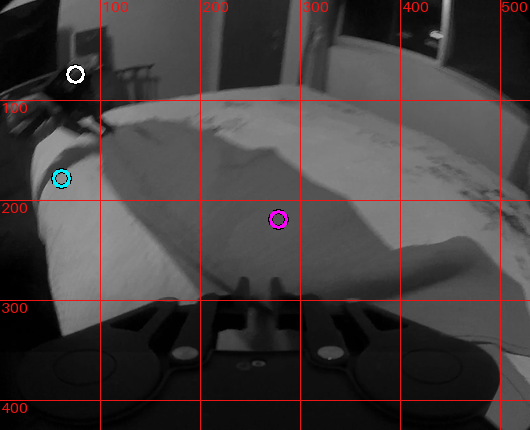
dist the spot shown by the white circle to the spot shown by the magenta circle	189.7 cm
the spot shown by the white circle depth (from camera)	109.7 cm
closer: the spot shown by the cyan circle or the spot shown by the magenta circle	the spot shown by the magenta circle
